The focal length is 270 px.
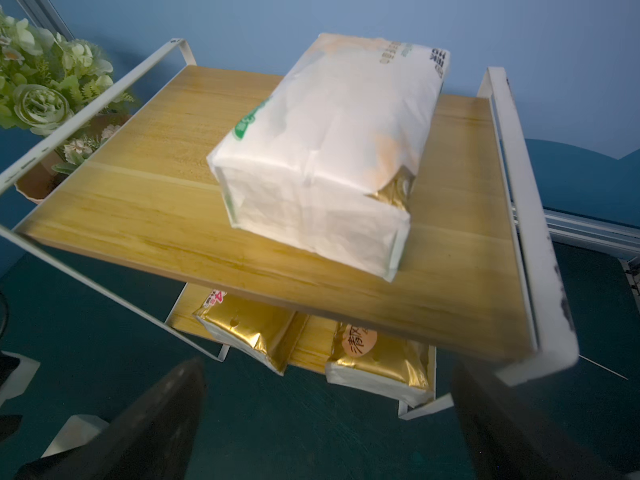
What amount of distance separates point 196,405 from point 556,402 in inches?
20.22

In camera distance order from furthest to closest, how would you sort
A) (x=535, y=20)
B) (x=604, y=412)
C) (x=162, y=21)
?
(x=162, y=21)
(x=604, y=412)
(x=535, y=20)

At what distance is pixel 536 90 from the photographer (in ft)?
1.159

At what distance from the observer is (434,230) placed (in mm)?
155

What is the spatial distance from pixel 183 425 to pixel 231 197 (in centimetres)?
8.3

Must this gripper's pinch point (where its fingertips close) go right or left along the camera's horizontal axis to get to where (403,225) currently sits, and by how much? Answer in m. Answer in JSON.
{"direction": "right", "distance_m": 0.028}

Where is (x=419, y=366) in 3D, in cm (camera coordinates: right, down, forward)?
(7.4, 8.8, 20.4)

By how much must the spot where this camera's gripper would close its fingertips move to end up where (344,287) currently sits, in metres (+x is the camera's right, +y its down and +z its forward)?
(0.011, -0.025, 0.042)

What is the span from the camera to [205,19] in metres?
0.417

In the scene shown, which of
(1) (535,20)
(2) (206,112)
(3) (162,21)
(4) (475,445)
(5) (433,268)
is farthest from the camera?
(3) (162,21)

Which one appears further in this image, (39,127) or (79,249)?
(39,127)

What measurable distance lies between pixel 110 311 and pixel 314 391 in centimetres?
38.8

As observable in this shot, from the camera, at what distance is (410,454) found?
14.52 inches

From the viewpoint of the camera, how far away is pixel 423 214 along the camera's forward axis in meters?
0.161

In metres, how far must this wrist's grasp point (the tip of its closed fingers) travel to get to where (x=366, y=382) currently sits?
0.152

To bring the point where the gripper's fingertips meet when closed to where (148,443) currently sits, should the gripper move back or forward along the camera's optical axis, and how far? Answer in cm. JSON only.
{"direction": "back", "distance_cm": 2.7}

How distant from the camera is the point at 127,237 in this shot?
6.35 inches

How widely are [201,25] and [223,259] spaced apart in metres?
0.454

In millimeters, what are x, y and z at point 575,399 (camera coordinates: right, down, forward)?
(371, 216, 392)

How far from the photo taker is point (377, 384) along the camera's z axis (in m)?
0.223

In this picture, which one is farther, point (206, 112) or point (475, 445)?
point (206, 112)

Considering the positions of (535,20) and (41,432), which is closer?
(535,20)

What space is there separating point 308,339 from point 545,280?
225 mm

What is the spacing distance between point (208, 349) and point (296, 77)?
437 mm

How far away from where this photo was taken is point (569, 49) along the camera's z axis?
1.021 ft

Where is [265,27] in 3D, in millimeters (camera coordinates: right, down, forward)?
(-83, -301, 399)

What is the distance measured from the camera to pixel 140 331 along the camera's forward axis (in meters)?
0.471
